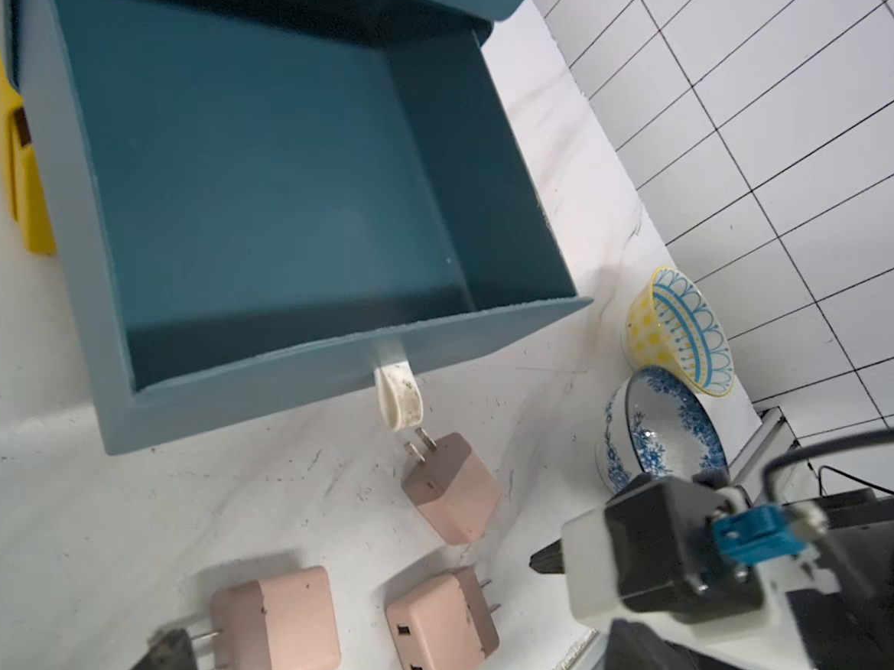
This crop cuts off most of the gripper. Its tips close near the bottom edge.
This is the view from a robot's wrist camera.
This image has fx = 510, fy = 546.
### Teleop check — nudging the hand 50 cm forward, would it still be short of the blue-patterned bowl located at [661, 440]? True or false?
False.

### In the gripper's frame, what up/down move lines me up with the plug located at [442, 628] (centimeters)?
The up/down offset of the plug located at [442, 628] from the tool axis, in the tool frame, is 14.1 cm down.

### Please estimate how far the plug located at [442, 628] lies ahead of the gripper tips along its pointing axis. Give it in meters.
Still 0.107 m.

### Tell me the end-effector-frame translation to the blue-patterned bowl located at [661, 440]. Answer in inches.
You'd move 9.1 in to the right, 6.6 in down and 11.5 in forward.

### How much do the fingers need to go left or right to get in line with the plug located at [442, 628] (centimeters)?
Should be 2.7 cm to the right.

